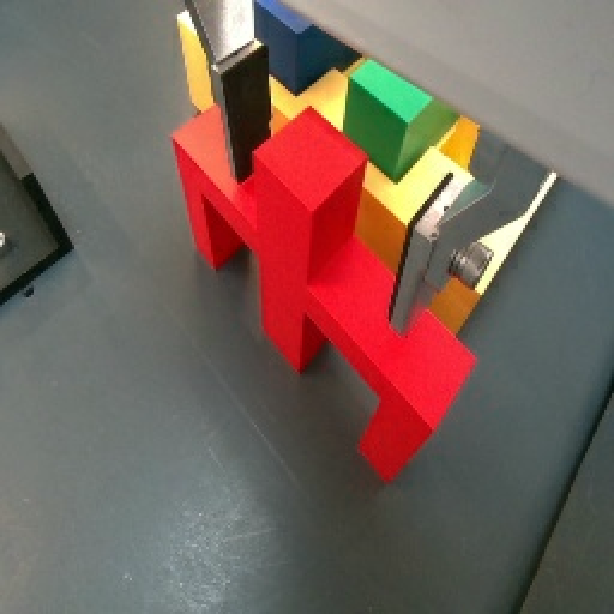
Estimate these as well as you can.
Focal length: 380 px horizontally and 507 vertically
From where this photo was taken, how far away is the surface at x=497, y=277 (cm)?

24.1 cm.

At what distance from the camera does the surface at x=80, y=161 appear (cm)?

26.4 cm.

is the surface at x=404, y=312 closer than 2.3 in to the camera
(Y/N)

N.

